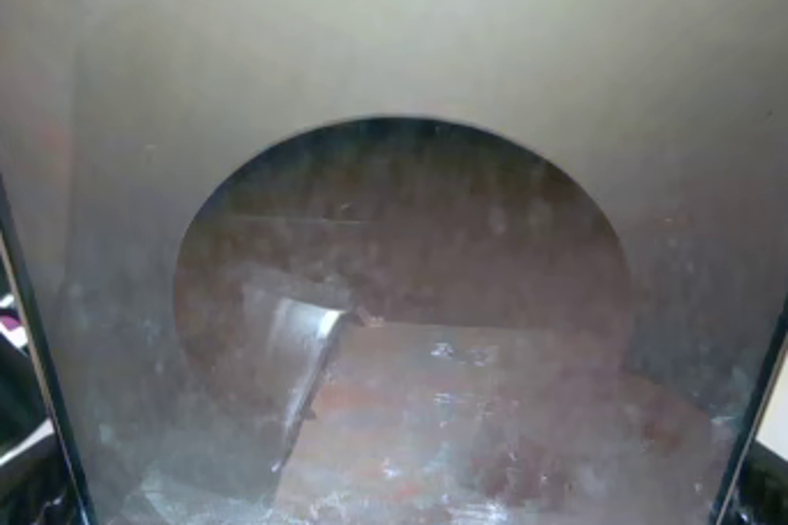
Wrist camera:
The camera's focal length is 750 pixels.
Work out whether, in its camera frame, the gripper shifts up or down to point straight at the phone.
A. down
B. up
B.
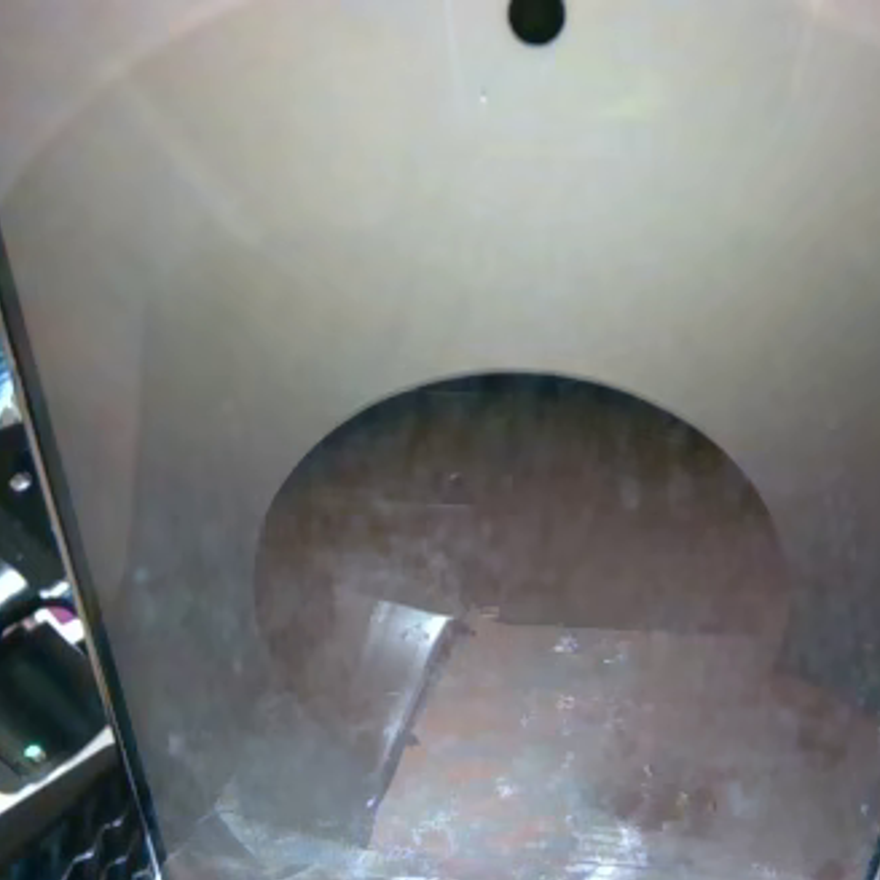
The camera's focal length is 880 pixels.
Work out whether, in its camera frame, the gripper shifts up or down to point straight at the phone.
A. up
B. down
A.
